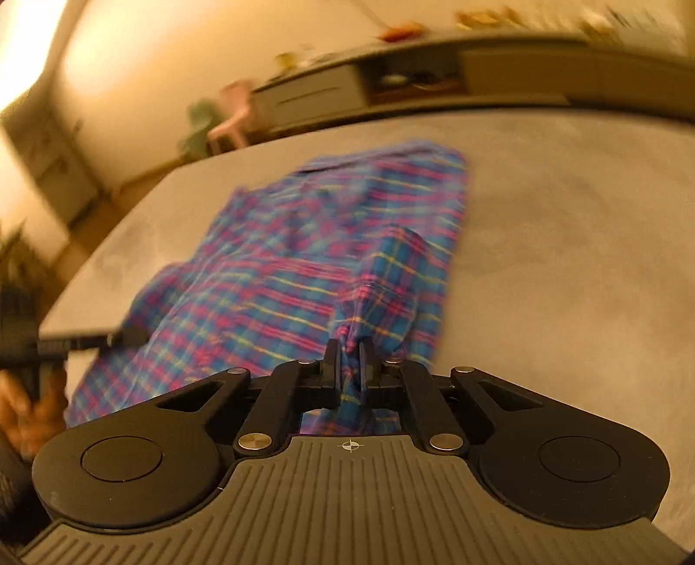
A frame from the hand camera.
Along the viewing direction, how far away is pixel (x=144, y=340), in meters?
About 0.28 meters from the camera.
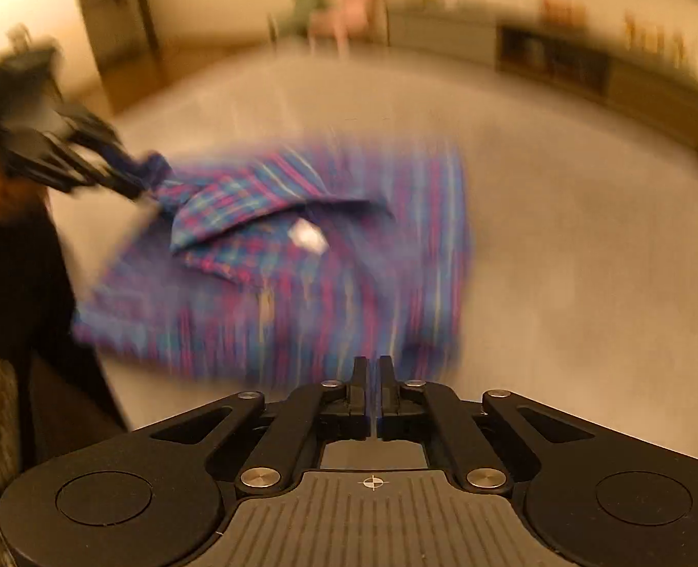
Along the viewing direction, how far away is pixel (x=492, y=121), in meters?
About 0.51 meters from the camera.
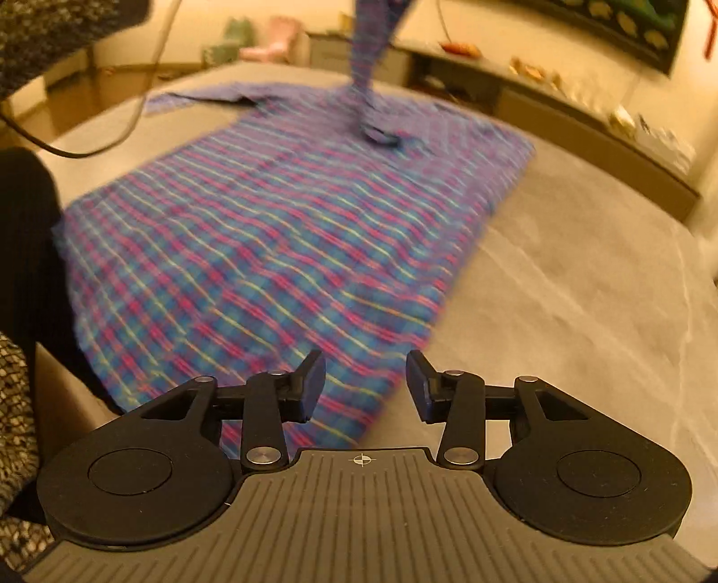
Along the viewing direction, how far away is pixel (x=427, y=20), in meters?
About 1.47 meters from the camera.
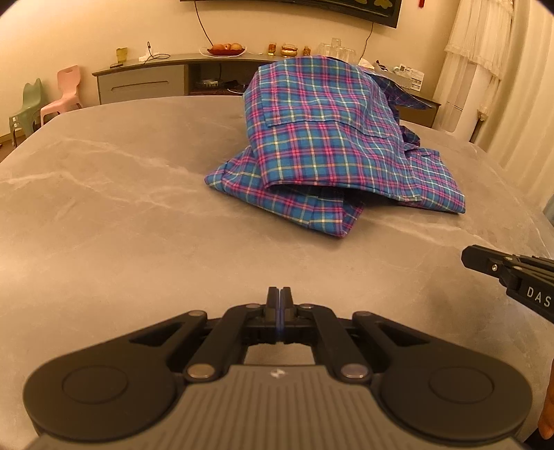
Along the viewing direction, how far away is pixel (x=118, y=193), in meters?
About 0.26 meters from the camera.
